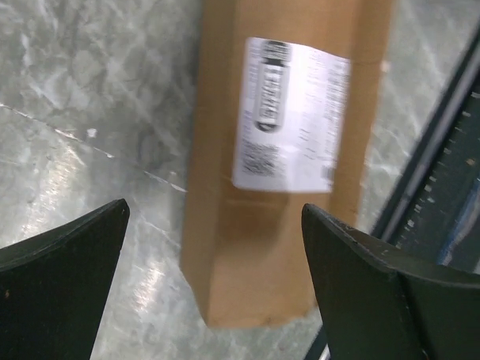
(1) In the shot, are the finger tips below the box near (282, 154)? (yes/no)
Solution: Yes.
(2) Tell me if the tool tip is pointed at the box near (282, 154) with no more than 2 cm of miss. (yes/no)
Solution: no
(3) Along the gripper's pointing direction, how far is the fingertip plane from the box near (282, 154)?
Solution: About 3.0 cm, forward only.
